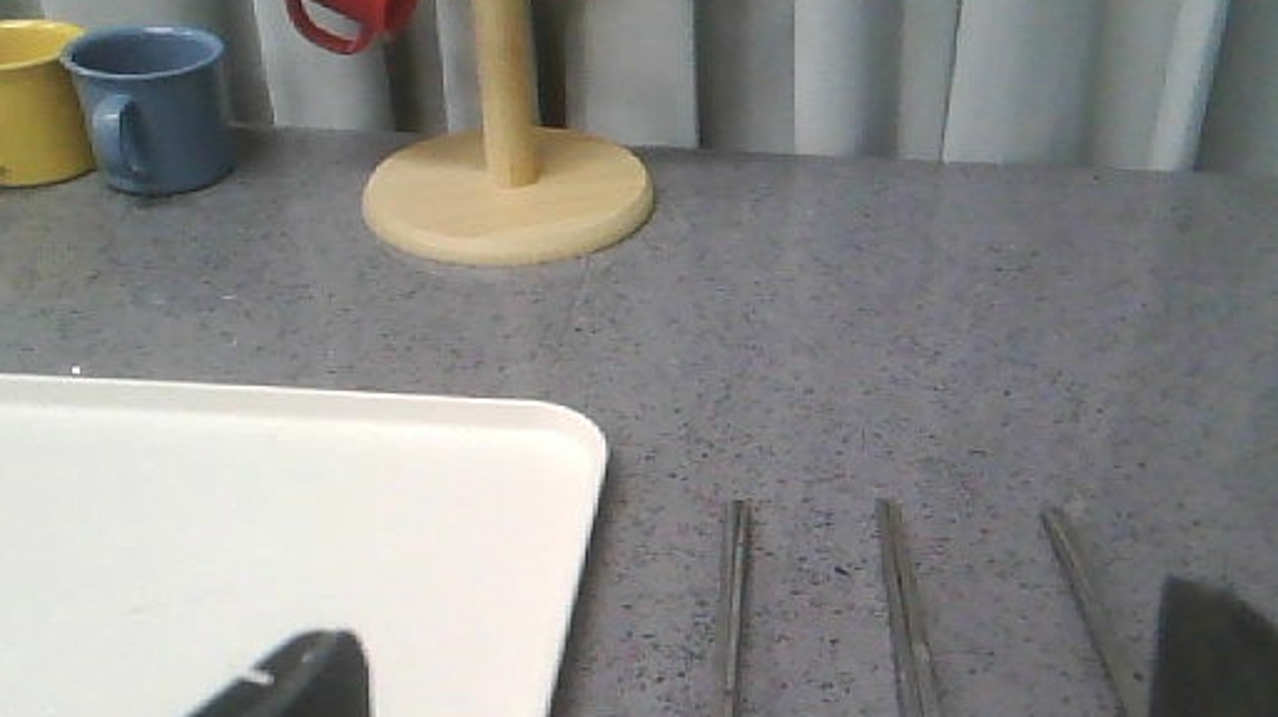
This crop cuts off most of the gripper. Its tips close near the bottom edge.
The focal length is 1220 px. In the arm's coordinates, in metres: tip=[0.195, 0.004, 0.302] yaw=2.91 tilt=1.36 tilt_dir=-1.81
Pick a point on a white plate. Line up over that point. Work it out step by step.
White plate: at (153, 529)
Where the gripper would land: below the picture
Gap right in the picture ≈ -0.211 m
Gap up in the picture ≈ 0.251 m
Picture right, in the arm's axes = (cos(yaw), sin(yaw)) = (cos(2.91), sin(2.91)) = (-0.973, 0.230)
Picture up, in the arm's axes = (-sin(yaw), cos(yaw)) = (-0.230, -0.973)
Move = gap right * picture right + gap up * picture up = -0.211 * (-0.973, 0.230) + 0.251 * (-0.230, -0.973) = (0.148, -0.293) m
New position = tip + move = (0.195, 0.004) + (0.148, -0.293) = (0.343, -0.289) m
Length of the move = sqrt(0.148^2 + (-0.293)^2) = 0.328 m
Lined up before the move (within 0.02 m)? 0.328 >= 0.02, so no
